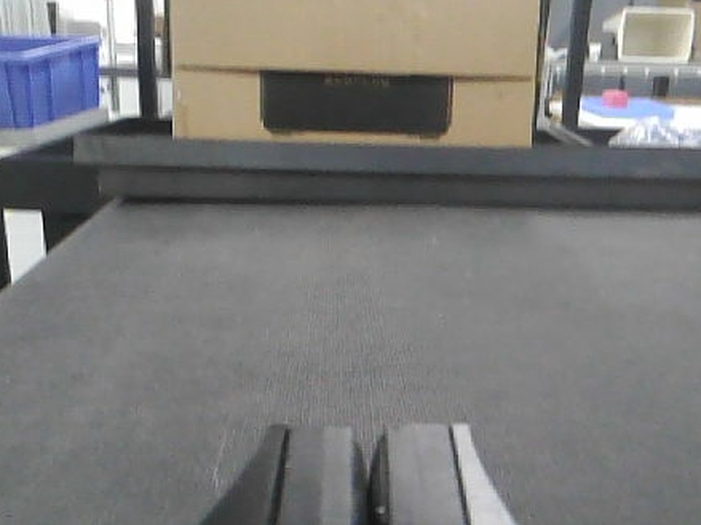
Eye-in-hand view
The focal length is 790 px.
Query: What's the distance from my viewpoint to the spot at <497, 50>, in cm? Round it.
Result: roughly 96 centimeters
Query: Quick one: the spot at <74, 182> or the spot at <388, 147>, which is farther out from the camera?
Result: the spot at <74, 182>
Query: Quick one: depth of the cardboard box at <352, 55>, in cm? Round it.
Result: roughly 95 centimeters
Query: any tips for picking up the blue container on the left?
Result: Grip it by the rim and keep it level.
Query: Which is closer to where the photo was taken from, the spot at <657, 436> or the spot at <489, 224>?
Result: the spot at <657, 436>
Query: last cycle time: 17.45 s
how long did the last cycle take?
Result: 17.45 s
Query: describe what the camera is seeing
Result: A closed gripper over an empty dark grey work surface with a black frame at the back, and a cardboard box, a blue bin and some clutter behind it.
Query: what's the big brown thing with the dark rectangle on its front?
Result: It's a cardboard box.
